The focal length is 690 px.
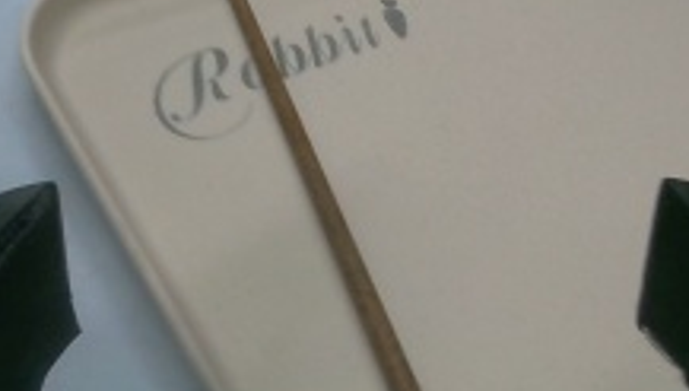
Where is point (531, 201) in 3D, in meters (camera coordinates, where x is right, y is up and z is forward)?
(0.057, -0.002, 0.216)

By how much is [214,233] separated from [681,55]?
203mm

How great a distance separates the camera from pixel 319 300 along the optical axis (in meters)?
0.179

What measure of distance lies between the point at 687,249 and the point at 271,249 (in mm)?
111

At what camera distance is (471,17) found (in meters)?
0.257

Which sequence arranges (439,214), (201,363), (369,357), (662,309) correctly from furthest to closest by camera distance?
(439,214)
(369,357)
(201,363)
(662,309)

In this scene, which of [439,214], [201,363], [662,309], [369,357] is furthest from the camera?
[439,214]

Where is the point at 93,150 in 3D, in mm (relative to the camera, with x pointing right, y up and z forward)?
(-68, 12, 182)

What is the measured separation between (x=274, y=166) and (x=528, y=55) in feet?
0.366

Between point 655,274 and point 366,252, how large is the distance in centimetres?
10.0

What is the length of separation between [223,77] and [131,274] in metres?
0.070

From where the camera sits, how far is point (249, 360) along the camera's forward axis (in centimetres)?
16.5

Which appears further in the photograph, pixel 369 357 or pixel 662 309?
pixel 369 357

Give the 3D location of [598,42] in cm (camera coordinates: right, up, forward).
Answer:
(9.6, 5.8, 26.8)

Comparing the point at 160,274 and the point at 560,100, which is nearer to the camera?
the point at 160,274

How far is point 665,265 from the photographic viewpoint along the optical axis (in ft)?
0.312

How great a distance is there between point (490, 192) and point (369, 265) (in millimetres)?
49

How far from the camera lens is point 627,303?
20.6 cm

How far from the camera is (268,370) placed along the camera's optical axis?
165 millimetres

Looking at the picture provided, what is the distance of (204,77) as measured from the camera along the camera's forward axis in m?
0.208

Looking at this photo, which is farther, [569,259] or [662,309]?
[569,259]

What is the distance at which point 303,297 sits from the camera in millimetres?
178

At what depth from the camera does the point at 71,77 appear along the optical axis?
19.4 cm
